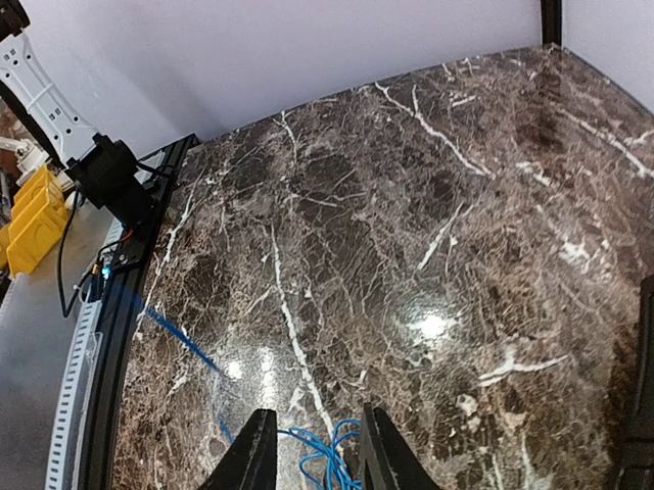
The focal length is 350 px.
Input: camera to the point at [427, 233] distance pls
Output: 312 millimeters
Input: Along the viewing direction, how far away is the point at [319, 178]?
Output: 412 millimeters
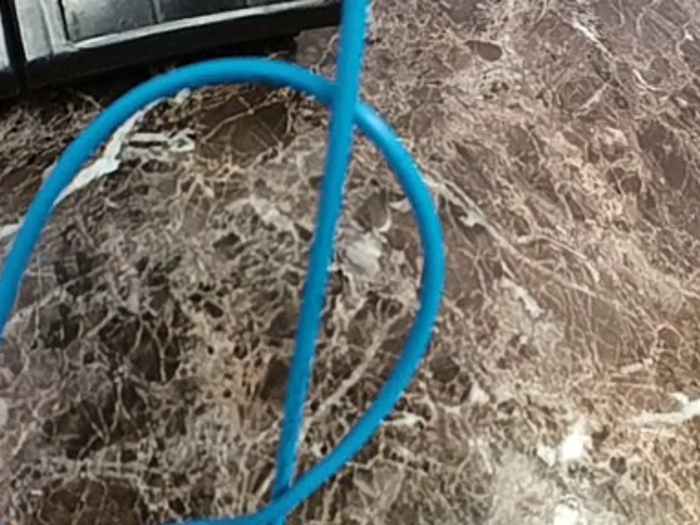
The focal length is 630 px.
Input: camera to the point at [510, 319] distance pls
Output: 179 millimeters
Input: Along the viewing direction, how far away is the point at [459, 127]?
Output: 226 millimeters
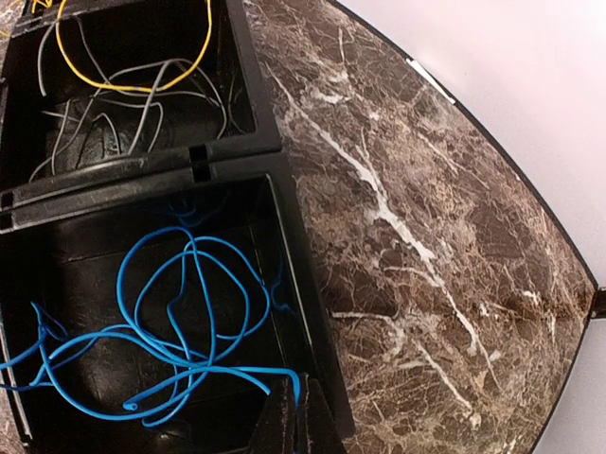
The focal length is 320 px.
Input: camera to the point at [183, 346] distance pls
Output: 173 millimeters
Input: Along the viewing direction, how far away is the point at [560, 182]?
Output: 268 millimeters
